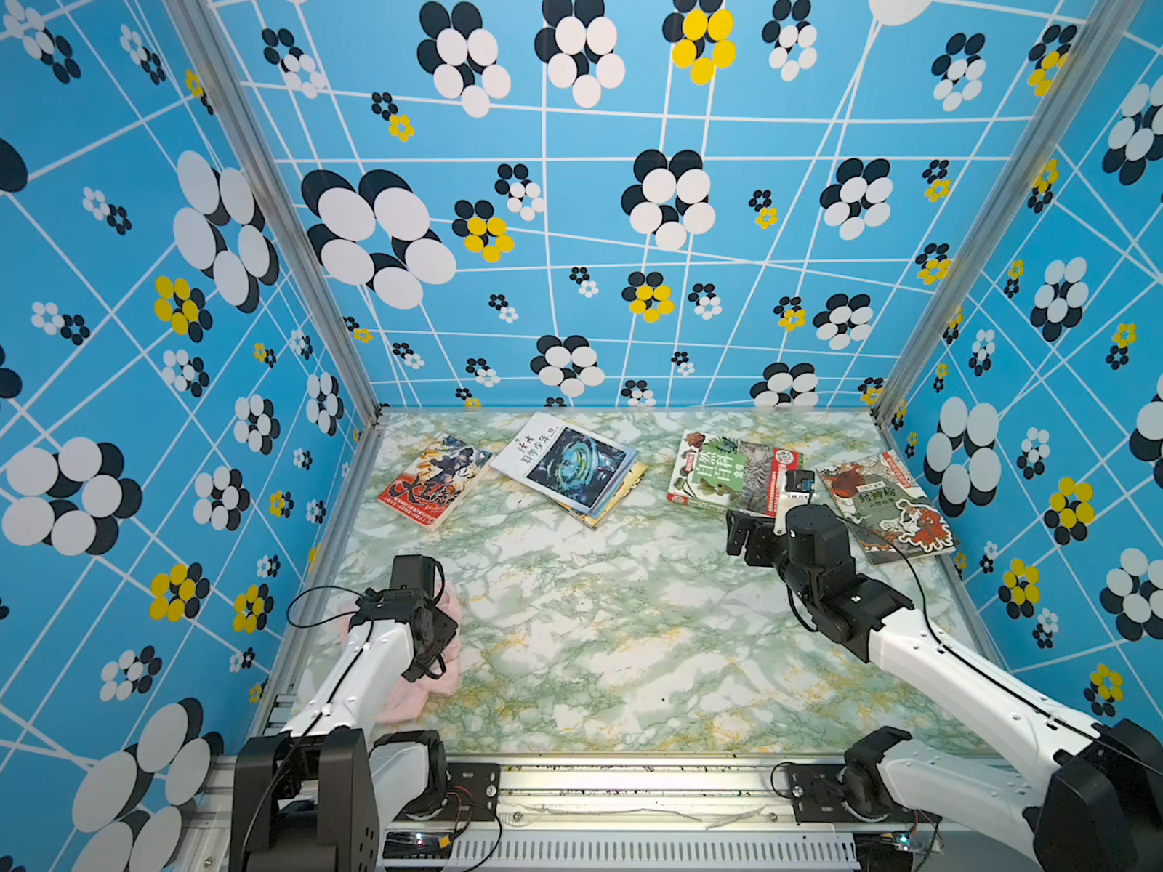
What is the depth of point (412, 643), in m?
0.615
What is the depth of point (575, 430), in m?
1.164
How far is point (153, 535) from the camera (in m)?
0.663
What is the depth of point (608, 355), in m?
1.161
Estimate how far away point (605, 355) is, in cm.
115.7
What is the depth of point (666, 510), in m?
1.054
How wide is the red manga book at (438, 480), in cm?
20.2
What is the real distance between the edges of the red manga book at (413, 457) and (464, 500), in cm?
15.9
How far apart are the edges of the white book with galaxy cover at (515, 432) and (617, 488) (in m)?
0.260
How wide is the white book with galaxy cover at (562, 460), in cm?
17.7
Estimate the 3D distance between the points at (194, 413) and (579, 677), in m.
0.676
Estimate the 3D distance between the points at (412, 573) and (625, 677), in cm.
38.2
